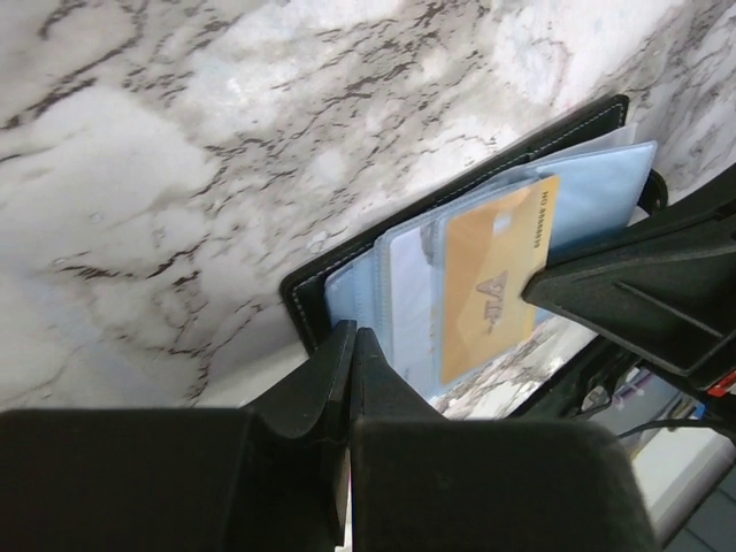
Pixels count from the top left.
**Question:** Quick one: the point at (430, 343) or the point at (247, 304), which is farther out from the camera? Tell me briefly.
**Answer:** The point at (430, 343) is farther.

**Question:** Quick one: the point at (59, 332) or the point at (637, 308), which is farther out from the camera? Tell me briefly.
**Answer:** The point at (637, 308) is farther.

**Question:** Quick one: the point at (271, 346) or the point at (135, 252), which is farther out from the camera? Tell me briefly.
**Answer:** The point at (271, 346) is farther.

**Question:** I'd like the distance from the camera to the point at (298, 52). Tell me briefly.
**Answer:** 10.1 cm.

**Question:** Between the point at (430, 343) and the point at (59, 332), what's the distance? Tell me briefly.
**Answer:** That's roughly 12.2 cm.

